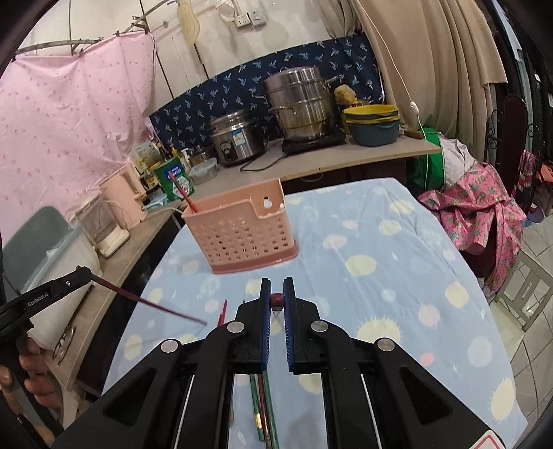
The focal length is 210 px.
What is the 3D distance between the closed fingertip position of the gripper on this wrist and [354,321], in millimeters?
197

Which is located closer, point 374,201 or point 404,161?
point 374,201

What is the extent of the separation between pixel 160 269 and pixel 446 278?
0.630 m

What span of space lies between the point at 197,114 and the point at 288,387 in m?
1.380

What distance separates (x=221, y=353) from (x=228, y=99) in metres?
1.303

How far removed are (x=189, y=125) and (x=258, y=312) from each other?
140.5cm

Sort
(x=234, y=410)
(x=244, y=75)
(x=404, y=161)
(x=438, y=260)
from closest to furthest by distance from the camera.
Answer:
1. (x=234, y=410)
2. (x=438, y=260)
3. (x=404, y=161)
4. (x=244, y=75)

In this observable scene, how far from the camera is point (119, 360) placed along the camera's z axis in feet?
0.959

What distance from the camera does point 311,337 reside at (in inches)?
2.83

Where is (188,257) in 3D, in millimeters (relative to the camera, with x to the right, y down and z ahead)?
(-229, 65, 512)

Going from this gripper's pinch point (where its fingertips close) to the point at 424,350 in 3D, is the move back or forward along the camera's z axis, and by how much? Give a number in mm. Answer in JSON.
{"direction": "forward", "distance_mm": 66}

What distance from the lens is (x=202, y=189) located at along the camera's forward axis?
89.3cm

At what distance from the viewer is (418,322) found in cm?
22.9

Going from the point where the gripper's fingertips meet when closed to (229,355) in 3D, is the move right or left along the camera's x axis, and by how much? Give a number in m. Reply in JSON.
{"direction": "left", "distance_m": 0.018}

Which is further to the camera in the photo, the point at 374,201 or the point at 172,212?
the point at 172,212

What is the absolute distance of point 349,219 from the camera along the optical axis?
457 millimetres

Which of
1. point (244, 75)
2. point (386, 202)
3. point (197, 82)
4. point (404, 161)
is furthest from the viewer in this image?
point (197, 82)

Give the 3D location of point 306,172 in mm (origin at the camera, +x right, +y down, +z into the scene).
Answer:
(96, -201, 700)

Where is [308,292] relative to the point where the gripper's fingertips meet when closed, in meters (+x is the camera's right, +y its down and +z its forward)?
(0.049, 0.061, 0.206)

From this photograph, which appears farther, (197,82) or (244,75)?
(197,82)

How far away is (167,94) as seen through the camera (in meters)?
1.091

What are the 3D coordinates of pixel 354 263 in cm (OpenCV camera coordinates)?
(13.2, 5.5, 35.2)

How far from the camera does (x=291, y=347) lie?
0.226 feet

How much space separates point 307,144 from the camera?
0.838m

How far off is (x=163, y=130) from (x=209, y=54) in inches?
23.32

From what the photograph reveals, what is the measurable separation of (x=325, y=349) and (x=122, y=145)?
54.47 inches

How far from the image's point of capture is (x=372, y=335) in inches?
9.57
